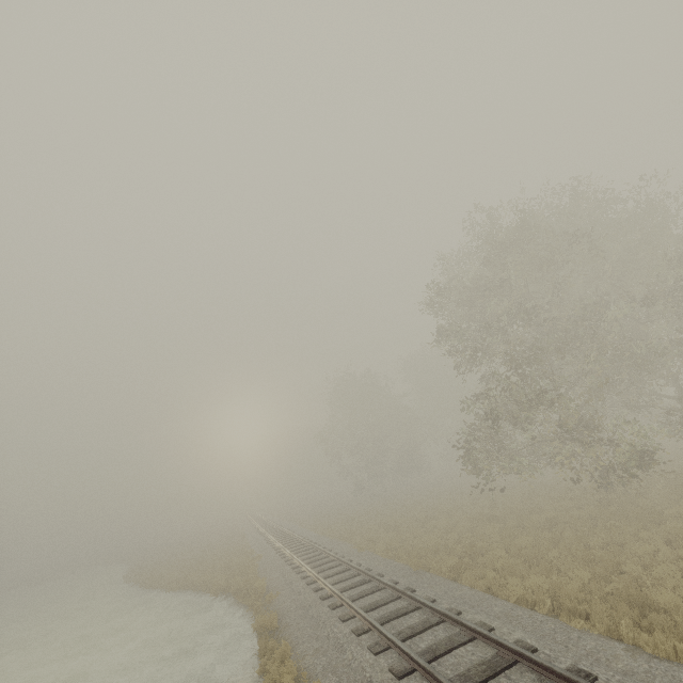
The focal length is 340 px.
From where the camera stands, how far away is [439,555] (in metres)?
14.7

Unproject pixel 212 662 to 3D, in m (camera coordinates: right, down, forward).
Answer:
(-4.34, 10.82, 11.52)

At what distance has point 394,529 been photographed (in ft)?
70.8

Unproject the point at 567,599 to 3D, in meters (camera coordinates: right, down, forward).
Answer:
(5.62, 6.42, 8.51)

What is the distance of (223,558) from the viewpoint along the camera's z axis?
27734 mm

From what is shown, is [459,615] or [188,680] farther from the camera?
[188,680]

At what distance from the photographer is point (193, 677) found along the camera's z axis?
10.9 metres

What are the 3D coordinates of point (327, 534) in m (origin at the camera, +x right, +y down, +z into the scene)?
(-1.16, 15.49, 27.47)

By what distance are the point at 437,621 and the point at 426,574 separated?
178 inches

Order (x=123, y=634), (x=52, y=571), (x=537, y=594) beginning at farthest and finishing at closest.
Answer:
1. (x=52, y=571)
2. (x=123, y=634)
3. (x=537, y=594)

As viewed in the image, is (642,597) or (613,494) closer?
(642,597)

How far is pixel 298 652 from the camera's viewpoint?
9336mm

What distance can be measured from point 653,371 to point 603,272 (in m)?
5.77

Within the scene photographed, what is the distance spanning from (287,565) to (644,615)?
15.9 m

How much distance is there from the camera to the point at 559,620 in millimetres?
7953

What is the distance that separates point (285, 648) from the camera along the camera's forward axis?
967cm

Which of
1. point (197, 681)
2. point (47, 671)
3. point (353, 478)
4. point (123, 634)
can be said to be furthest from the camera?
point (353, 478)

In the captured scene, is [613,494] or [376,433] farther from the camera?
[376,433]

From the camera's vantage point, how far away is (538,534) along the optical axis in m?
14.6

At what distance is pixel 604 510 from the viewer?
13914 mm

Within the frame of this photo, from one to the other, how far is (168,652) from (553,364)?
2402 centimetres
